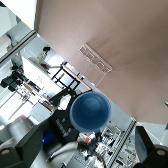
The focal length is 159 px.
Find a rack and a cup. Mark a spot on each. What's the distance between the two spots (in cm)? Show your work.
Rack: pixel (92, 64), depth ≈ 109.4 cm
Cup: pixel (90, 111), depth ≈ 29.1 cm
Offset in the image plane ≈ 12.6 cm
Depth offset = 109.4 - 29.1 = 80.3 cm
Distance = sqrt(offset in the image plane^2 + depth offset^2) = sqrt(12.6^2 + 80.3^2) = 81.3 cm
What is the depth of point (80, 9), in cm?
73.2
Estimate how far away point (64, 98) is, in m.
0.40
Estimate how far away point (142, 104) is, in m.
1.13
